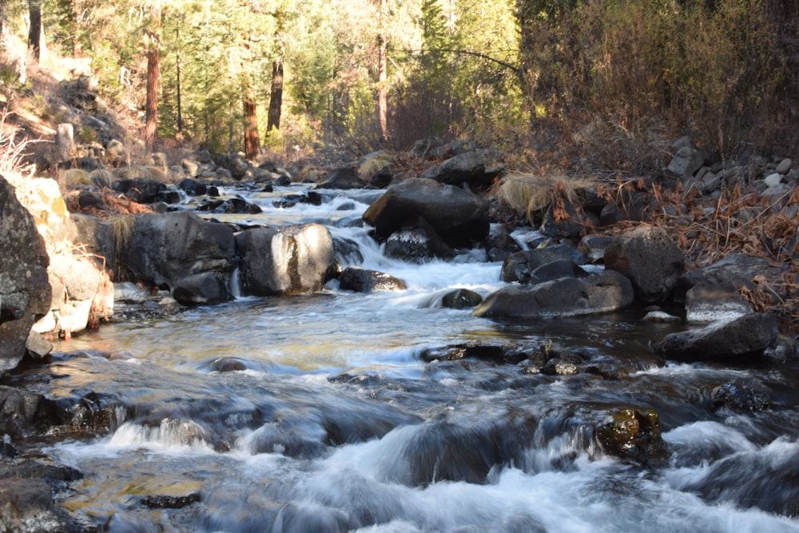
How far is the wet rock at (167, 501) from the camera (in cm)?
367.6
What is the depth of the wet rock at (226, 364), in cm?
607.0
